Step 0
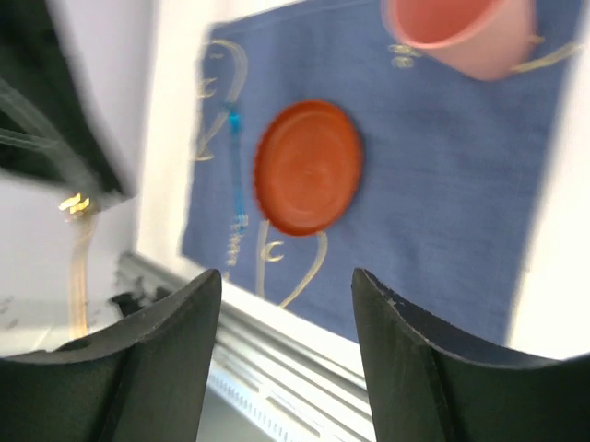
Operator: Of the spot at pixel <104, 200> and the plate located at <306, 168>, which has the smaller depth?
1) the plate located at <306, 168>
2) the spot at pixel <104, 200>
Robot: 2) the spot at pixel <104, 200>
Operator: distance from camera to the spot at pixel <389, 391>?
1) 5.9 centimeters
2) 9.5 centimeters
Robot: 2) 9.5 centimeters
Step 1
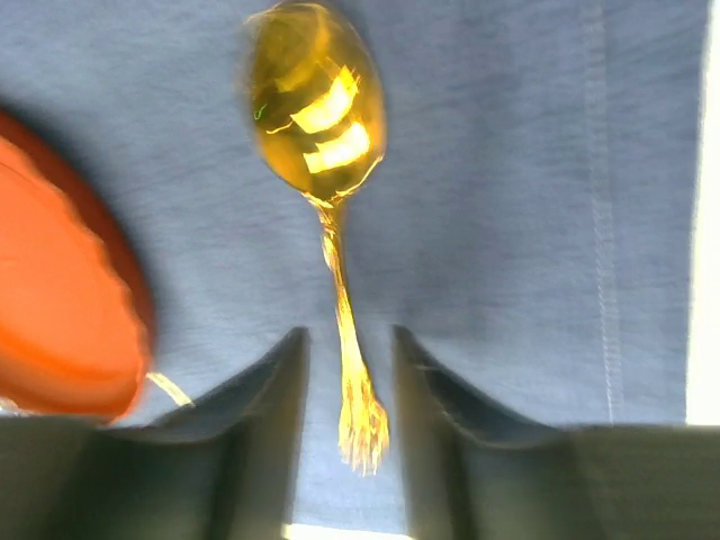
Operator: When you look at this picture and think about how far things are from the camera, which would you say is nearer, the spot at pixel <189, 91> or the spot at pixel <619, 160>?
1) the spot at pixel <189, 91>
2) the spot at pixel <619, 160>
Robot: 2) the spot at pixel <619, 160>
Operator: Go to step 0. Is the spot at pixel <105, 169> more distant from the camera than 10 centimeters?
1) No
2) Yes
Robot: 2) Yes
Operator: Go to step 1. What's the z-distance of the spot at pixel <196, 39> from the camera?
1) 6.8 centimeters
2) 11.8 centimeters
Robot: 2) 11.8 centimeters
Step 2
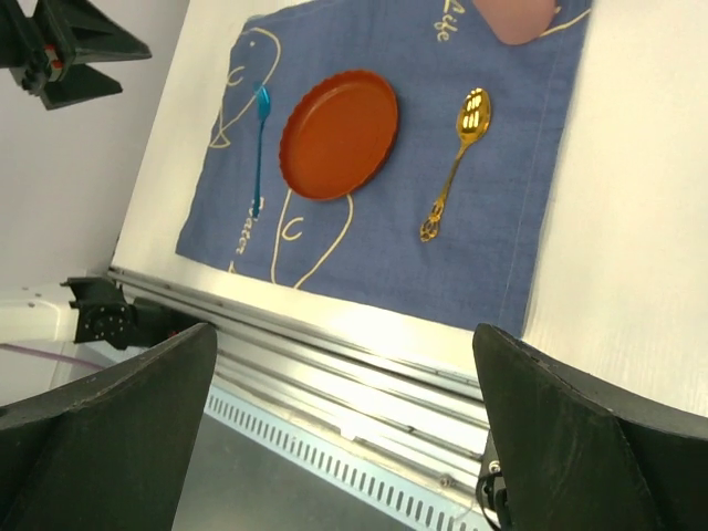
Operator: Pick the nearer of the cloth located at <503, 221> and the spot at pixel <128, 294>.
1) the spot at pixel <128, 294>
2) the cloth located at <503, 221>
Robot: 2) the cloth located at <503, 221>
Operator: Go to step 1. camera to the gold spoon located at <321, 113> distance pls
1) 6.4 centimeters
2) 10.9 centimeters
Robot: 2) 10.9 centimeters
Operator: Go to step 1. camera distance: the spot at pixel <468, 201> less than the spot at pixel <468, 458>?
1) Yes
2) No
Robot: 2) No
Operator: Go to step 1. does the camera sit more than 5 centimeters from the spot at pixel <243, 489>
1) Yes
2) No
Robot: 1) Yes
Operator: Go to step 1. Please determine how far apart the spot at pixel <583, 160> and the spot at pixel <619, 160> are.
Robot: 0.8 centimeters
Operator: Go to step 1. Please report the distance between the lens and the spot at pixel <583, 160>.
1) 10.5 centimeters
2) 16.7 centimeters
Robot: 1) 10.5 centimeters
